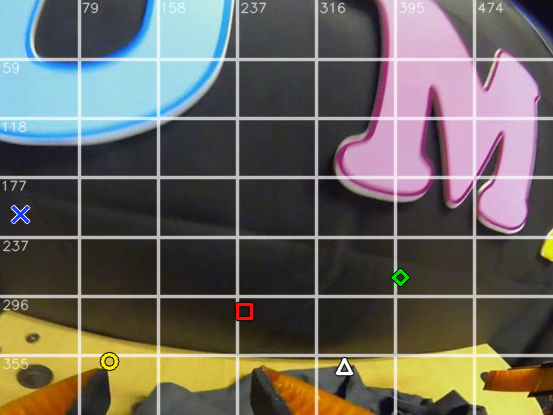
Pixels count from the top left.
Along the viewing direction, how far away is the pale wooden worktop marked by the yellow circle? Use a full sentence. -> As far as I can tell, the pale wooden worktop marked by the yellow circle is 31.8cm from the camera.
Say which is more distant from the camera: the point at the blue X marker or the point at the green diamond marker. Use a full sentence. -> Between the point at the blue X marker and the point at the green diamond marker, the more distant from the lens is the point at the green diamond marker.
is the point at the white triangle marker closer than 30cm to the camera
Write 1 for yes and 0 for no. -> 0
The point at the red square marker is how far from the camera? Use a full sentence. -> From the viewpoint of this photo, the point at the red square marker is 32.8cm away.
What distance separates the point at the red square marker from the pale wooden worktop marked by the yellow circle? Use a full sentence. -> The pale wooden worktop marked by the yellow circle lies at a distance from the point at the red square marker of about 22.2cm.
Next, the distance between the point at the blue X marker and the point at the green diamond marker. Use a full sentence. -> In the real scene, the point at the blue X marker and the point at the green diamond marker are separated by 44.9cm, point to point.
